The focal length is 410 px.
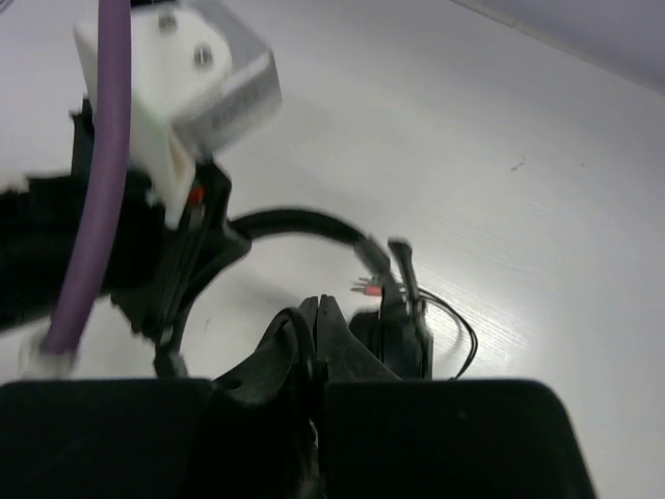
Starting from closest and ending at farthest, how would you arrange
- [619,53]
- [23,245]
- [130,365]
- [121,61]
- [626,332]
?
[121,61] < [23,245] < [130,365] < [626,332] < [619,53]

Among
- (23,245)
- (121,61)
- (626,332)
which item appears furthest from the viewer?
(626,332)

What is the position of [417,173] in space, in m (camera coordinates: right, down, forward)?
(0.093, -0.090, 0.463)

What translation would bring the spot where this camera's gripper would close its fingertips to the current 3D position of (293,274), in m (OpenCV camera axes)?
(-0.037, 0.004, 0.277)

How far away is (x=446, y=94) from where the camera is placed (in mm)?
493

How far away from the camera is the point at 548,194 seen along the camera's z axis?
1.519 ft

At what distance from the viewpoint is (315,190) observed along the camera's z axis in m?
0.453

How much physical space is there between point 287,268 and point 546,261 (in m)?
0.278

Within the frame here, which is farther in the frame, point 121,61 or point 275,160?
point 275,160

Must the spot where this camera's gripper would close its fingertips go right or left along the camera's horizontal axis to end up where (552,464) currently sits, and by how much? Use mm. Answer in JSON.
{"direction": "right", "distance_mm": 21}

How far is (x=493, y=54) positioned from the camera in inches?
20.18

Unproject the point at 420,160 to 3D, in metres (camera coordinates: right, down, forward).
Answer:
(0.098, -0.105, 0.468)

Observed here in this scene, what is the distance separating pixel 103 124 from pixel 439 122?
434 millimetres

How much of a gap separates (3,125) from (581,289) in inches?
26.06

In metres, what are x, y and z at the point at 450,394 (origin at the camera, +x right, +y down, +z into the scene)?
(0.009, 0.011, 0.033)

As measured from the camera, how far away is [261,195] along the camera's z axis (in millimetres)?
448

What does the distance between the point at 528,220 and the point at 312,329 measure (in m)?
0.412

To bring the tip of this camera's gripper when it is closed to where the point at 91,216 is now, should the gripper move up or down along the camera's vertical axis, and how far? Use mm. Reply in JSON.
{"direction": "up", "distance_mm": 29}

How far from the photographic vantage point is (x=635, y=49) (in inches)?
19.44

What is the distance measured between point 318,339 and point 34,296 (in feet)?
0.353

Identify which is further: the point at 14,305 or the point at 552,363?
the point at 552,363

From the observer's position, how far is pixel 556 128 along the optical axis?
19.17 inches

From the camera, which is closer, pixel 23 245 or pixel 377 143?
pixel 23 245

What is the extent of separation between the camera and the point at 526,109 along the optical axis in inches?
19.39

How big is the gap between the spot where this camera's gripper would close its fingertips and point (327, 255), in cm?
28.5

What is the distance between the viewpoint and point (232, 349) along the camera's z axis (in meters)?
0.403

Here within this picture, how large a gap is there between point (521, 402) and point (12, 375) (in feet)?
1.609
